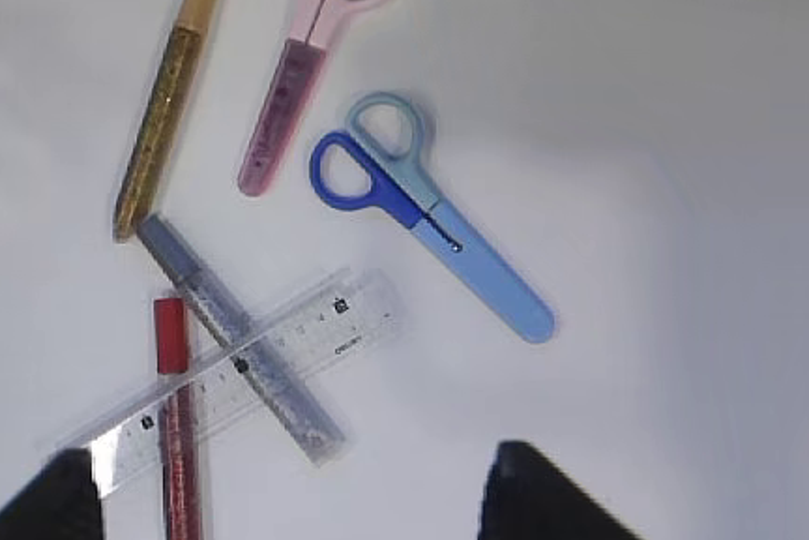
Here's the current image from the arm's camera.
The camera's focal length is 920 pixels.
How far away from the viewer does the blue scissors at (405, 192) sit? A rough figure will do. It's roughly 38 cm from the lens.
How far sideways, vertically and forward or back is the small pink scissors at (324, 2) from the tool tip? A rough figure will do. I'd say 2 cm right, 2 cm up and 31 cm forward.
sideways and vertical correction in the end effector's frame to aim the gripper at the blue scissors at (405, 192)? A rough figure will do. To line the gripper up with the blue scissors at (405, 192) in its own frame, it should move 5 cm right and 5 cm down.
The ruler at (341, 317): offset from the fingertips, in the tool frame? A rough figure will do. In the end effector's own frame, reaching the ruler at (341, 317) takes a move of 3 cm right, 10 cm down and 24 cm forward.
